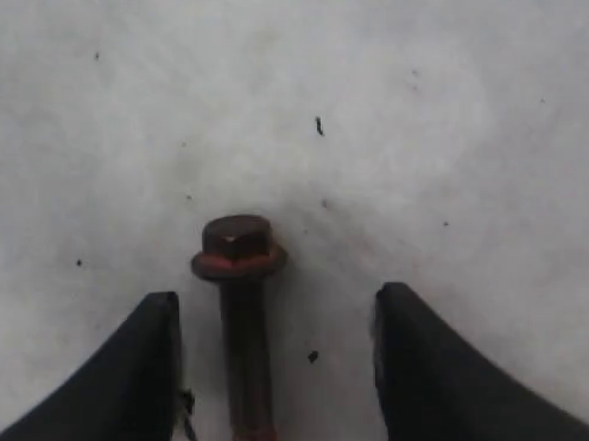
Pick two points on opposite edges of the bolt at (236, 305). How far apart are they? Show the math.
Physical span ≈ 4.6 cm
Edge pixels: (231, 424), (241, 216)
Apparent span = √((241 − 231)² + (424 − 216)²) = 208 px
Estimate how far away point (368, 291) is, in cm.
13.5
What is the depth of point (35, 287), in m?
0.14
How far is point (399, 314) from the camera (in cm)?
9.7
